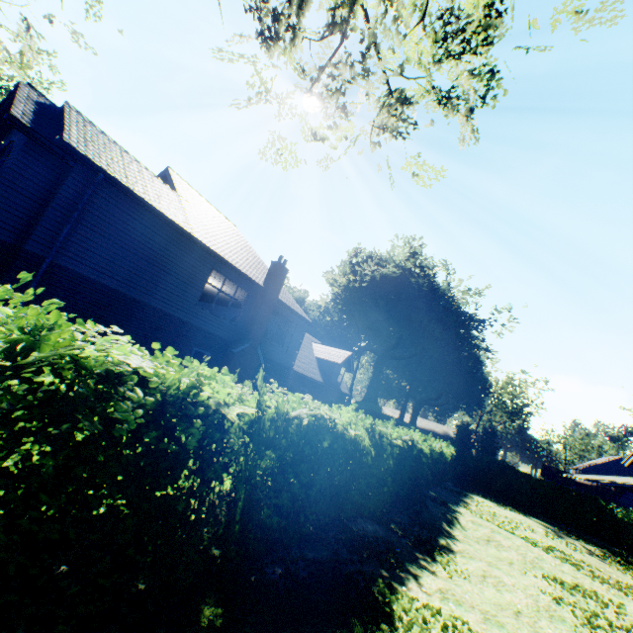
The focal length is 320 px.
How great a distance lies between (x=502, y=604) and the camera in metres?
6.58

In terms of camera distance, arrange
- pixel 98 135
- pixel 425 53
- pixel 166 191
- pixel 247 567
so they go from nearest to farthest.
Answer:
pixel 247 567, pixel 425 53, pixel 98 135, pixel 166 191

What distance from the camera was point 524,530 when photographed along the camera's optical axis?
1483 centimetres

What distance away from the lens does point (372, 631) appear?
3961 mm

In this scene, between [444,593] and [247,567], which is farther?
[444,593]

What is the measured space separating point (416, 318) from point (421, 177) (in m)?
43.3

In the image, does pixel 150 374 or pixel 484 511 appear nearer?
pixel 150 374

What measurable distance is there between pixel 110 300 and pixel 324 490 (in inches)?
396

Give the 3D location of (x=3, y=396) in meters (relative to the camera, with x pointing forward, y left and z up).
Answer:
(2.18, 2.16, -0.55)

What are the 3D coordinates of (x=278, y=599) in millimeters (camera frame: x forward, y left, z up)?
(3910, 470, -3501)

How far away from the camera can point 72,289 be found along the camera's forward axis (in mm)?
10594

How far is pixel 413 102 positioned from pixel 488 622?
11.6 metres

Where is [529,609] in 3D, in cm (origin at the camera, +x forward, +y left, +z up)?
(676, -455, -626)

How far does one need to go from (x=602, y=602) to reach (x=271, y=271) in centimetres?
1728

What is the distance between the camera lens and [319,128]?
265 inches

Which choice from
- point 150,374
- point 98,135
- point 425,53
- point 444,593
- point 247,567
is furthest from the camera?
point 98,135

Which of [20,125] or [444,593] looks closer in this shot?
[444,593]

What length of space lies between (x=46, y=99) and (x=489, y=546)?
21.7 m

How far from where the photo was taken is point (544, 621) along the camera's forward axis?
6.44 m

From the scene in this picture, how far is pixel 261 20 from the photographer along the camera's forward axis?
18.0 ft

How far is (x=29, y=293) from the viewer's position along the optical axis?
247 centimetres

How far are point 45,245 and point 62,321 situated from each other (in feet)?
33.7

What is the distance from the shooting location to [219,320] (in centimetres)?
1589
